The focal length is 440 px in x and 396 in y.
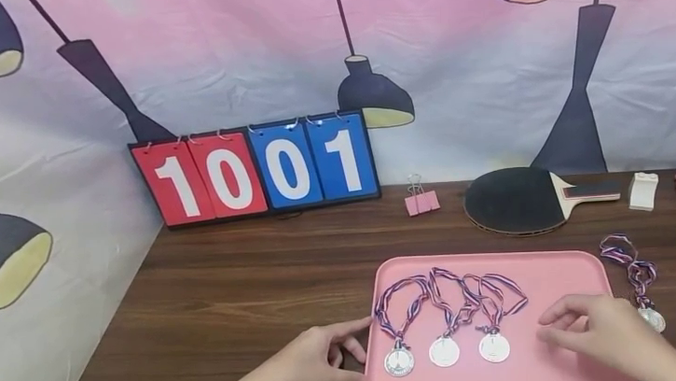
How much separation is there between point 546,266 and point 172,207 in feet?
1.917

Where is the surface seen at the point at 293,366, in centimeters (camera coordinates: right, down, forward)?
(-4.3, 19.4, 43.7)

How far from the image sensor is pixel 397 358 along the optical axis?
0.511m

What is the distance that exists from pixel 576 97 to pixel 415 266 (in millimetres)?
337

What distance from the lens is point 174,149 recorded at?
72.5 cm

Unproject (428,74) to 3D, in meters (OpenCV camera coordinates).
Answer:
(0.125, -0.176, 0.606)

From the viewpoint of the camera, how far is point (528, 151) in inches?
25.83

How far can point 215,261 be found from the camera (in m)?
0.706

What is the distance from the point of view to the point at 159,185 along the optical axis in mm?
751

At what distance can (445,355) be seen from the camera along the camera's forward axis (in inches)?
19.50

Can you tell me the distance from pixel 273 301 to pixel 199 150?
28.1 cm

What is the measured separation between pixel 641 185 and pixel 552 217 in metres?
0.143

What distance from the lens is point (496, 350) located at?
19.12 inches

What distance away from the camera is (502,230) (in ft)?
1.996

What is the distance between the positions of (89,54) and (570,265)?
0.672 m

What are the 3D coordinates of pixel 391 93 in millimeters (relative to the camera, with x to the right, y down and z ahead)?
(78, -154, 645)

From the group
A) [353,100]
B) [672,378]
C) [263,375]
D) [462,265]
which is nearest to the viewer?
[672,378]

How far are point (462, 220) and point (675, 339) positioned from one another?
1.059ft

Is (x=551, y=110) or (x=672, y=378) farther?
(x=551, y=110)

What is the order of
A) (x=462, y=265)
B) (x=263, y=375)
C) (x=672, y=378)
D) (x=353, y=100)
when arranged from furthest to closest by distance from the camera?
1. (x=353, y=100)
2. (x=462, y=265)
3. (x=263, y=375)
4. (x=672, y=378)

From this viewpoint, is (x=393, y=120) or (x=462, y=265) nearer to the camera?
(x=462, y=265)

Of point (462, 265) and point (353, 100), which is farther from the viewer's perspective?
point (353, 100)

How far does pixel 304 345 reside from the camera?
466 millimetres
